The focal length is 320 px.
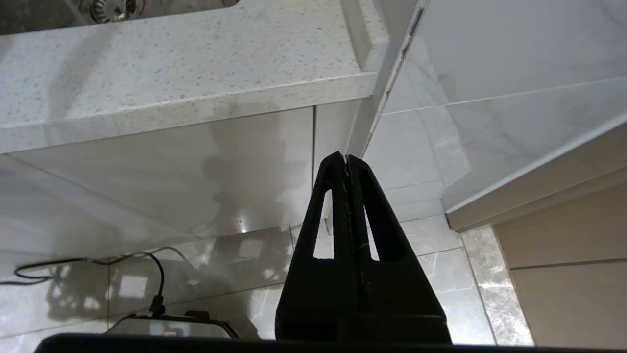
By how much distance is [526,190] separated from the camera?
738 mm

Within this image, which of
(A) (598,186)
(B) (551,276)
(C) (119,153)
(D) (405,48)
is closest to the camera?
(D) (405,48)

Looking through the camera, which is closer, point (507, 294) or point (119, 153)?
point (119, 153)

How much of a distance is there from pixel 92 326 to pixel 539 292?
1.411 metres

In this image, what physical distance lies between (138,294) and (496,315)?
1.194m

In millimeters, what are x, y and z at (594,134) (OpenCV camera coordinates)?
(486, -73, 551)

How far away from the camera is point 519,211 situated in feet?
2.669

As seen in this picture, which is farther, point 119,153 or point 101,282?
point 101,282

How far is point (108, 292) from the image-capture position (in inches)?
40.66

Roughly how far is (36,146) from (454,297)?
1.141 meters

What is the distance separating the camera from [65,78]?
282mm

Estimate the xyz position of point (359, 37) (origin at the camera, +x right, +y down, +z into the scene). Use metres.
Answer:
(0.039, -0.126, 0.287)

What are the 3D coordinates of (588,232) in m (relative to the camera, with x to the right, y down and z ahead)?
(0.650, 0.136, 0.753)

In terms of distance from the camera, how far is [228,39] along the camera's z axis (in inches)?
11.92

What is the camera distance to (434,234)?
3.583 feet

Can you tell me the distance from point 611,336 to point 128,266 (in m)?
1.394

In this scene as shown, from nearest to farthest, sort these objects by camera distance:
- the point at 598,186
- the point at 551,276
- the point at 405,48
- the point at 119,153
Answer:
the point at 405,48 → the point at 119,153 → the point at 598,186 → the point at 551,276

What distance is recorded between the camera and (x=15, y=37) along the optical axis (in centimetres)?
29.1

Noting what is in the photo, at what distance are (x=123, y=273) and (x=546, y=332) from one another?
138.2cm

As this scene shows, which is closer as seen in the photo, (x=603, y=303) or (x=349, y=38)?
(x=349, y=38)

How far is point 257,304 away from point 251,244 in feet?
0.629

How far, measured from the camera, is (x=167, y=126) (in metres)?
0.311

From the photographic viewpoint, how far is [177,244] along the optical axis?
105.7 cm
